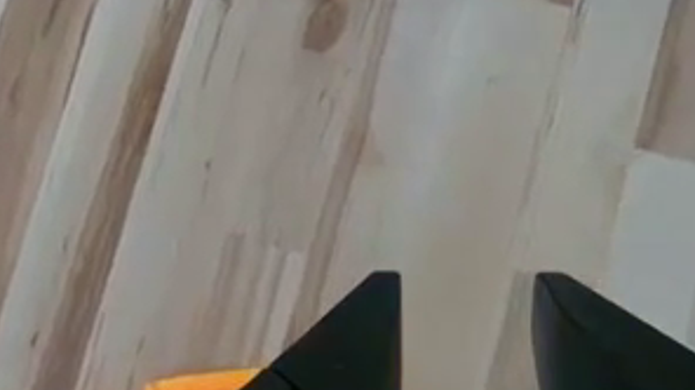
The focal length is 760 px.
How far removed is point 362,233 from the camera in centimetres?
35.2

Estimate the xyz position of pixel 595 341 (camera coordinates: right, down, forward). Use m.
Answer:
(0.027, 0.016, 0.080)

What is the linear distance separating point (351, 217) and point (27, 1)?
0.188 meters

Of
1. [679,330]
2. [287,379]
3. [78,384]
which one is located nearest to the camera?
[287,379]

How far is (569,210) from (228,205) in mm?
157

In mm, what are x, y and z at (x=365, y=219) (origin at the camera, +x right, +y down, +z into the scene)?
(9, 11, 352)

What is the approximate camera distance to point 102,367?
14.21 inches

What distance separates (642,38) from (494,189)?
9.9 centimetres

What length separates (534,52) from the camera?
1.143 ft

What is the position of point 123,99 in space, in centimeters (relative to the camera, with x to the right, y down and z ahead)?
(-10.5, -4.5, 36.7)

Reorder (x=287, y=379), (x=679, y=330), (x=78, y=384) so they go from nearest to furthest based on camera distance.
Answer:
(x=287, y=379) → (x=679, y=330) → (x=78, y=384)

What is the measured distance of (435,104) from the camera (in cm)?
35.2

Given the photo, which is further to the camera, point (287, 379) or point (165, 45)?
point (165, 45)

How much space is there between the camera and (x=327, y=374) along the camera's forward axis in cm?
7.3

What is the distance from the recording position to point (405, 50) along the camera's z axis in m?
0.355

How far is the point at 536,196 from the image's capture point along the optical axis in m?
0.345

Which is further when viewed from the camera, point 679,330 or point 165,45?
point 165,45

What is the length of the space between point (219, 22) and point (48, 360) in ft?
0.577

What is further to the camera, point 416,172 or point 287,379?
point 416,172

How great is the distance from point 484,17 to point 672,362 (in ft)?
0.973

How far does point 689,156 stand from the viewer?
338 mm

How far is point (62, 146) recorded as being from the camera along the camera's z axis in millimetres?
369

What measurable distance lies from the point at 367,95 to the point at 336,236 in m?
0.067
